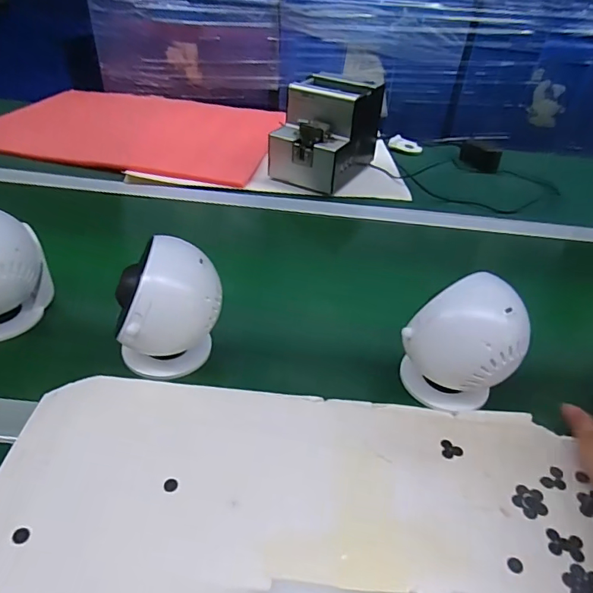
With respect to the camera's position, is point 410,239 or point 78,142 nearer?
point 78,142

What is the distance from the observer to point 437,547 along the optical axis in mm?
336

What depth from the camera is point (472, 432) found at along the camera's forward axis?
0.422m

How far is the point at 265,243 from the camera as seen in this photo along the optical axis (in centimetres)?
129.7

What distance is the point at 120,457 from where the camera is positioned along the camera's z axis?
0.375m

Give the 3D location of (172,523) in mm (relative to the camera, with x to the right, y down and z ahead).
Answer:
(-91, 166, 344)

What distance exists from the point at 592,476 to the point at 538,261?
741 mm

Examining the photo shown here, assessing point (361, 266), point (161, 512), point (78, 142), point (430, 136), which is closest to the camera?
point (161, 512)

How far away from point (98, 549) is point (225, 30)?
3.349ft

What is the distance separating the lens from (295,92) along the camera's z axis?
2.523 feet

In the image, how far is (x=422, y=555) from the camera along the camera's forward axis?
1.086 ft

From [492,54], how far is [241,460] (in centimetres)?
103.6

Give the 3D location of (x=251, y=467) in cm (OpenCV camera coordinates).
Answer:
(-3.6, 13.6, 37.5)

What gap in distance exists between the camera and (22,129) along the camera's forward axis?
2.954 feet

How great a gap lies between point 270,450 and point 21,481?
0.189 m

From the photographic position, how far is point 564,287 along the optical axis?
973mm

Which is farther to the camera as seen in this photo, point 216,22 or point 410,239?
point 410,239

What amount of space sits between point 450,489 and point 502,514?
41 millimetres

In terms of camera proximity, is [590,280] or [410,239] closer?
[590,280]

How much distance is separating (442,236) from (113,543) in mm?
1021

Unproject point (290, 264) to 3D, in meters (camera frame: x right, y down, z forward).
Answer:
(-0.016, -0.090, 1.302)

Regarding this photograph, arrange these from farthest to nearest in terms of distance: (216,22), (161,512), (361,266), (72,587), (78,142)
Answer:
1. (361,266)
2. (216,22)
3. (78,142)
4. (161,512)
5. (72,587)

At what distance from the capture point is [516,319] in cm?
38.8
